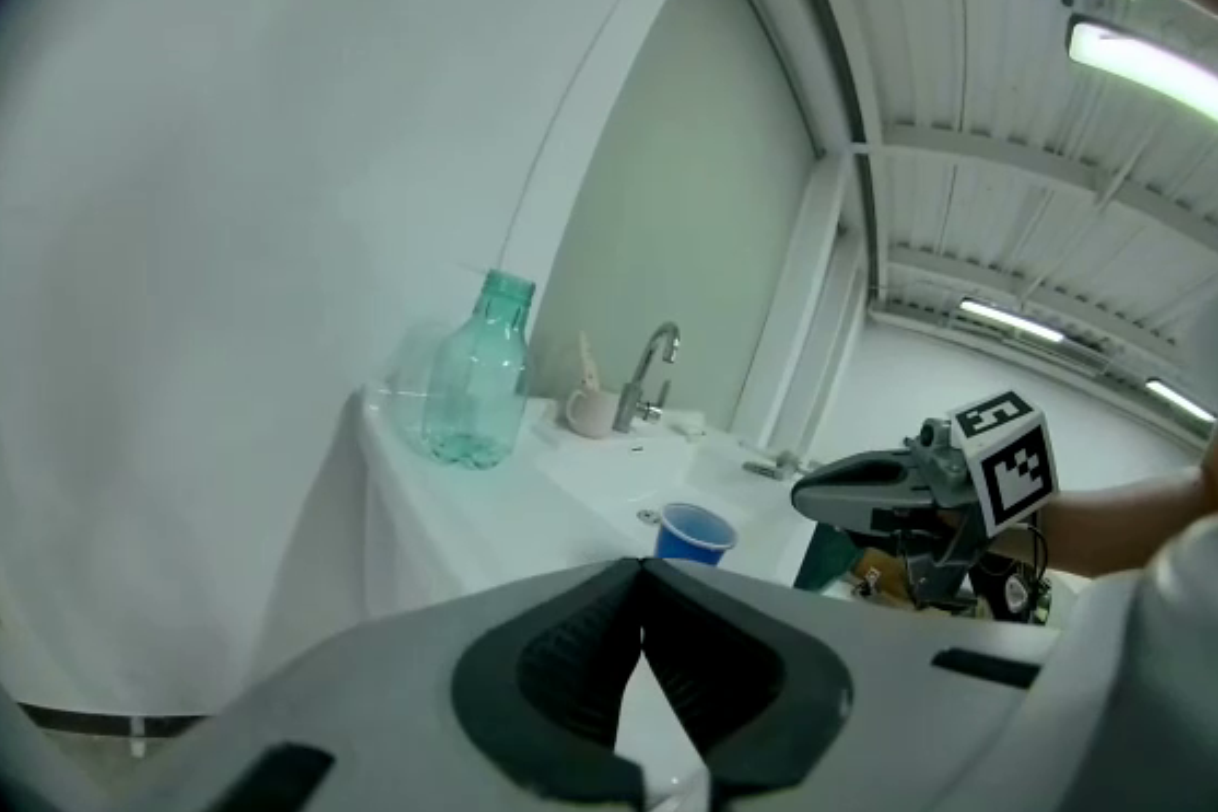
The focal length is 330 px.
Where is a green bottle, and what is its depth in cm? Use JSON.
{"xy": [477, 386], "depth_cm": 37.1}
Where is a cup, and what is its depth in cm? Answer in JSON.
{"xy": [589, 410], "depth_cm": 60.7}
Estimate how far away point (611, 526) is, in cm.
37.0
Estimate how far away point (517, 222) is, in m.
0.47
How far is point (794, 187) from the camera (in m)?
1.52
